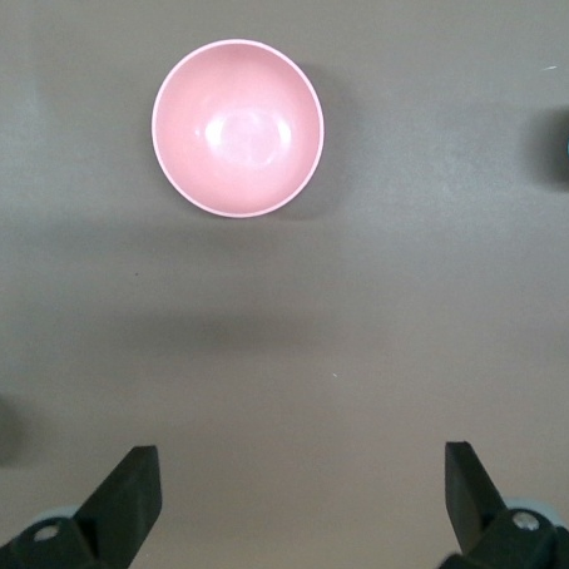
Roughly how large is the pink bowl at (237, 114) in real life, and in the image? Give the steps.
True size ≈ 13.6 cm
Edge pixels: (237, 40), (237, 216)
Size in the image = 216 − 40 = 176 px
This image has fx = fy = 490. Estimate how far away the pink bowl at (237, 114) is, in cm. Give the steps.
Distance from the camera = focal length × true size ÷ size in the image = 490 × 13.6 ÷ 176 = 37.9 cm
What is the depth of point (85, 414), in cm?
46.8
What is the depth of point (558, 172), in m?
0.434
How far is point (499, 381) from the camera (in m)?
0.461
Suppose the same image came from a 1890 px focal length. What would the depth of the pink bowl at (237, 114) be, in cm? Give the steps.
Distance from the camera = focal length × true size ÷ size in the image = 1890 × 13.6 ÷ 176 = 146.0 cm
